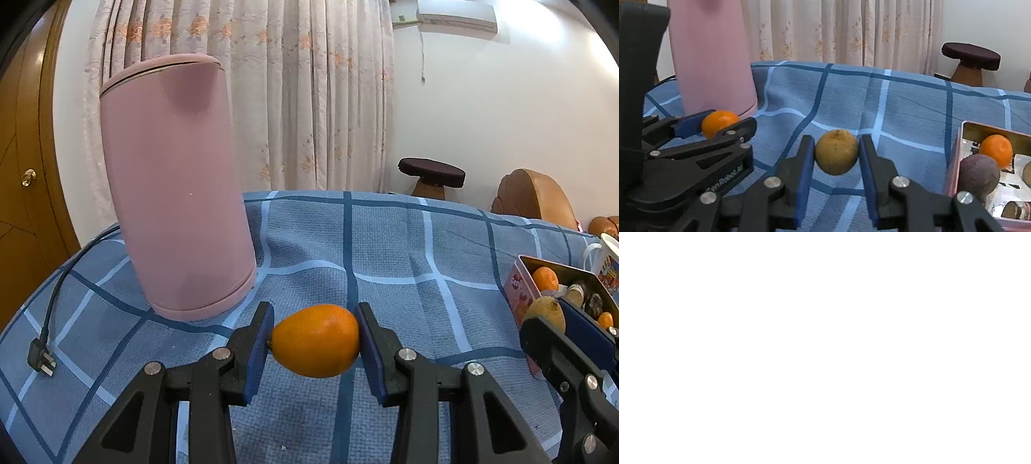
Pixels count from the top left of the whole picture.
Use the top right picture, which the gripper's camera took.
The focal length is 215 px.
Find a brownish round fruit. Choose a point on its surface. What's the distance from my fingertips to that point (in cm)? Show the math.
Where the fingertips would meet: pixel (835, 147), depth ≈ 12.9 cm
Brownish round fruit: pixel (836, 152), depth ≈ 10.9 cm
Ahead = object depth − fingertip depth = 10.9 − 12.9 = -2.0 cm
Right of the fingertips ≈ 0.0 cm
Down from the fingertips ≈ -0.3 cm
Total distance = √(ahead² + right² + down²) = √((-2.0)² + 0.0² + (-0.3)²) = 2.0 cm
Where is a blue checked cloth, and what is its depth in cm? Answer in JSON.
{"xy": [910, 101], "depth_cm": 30.7}
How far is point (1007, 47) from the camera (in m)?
1.744
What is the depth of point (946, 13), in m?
2.202
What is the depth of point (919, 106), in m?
0.300
